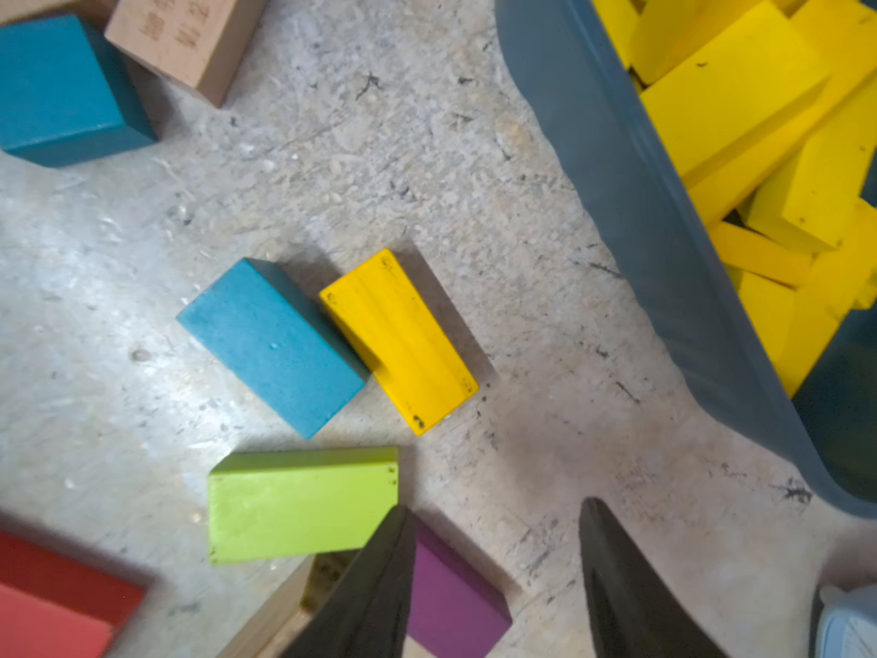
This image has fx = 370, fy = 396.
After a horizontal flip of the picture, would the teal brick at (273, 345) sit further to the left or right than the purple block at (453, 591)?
right
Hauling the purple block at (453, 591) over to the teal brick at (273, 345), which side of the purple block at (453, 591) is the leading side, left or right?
left
